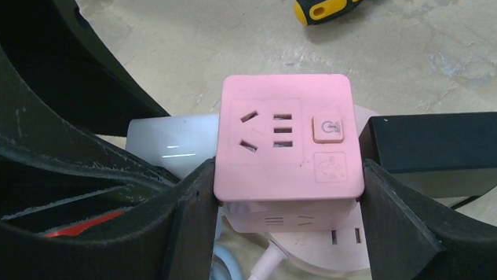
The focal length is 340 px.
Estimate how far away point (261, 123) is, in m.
0.144
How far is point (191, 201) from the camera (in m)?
0.102
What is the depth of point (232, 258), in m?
0.211
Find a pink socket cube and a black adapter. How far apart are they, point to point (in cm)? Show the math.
Pink socket cube: pixel (288, 185), depth: about 13.1 cm
Black adapter: pixel (447, 153), depth: about 15.3 cm
Offset in the image plane: about 7.2 cm
Depth offset = 15.3 - 13.1 = 2.2 cm
Distance = sqrt(offset in the image plane^2 + depth offset^2) = sqrt(7.2^2 + 2.2^2) = 7.5 cm
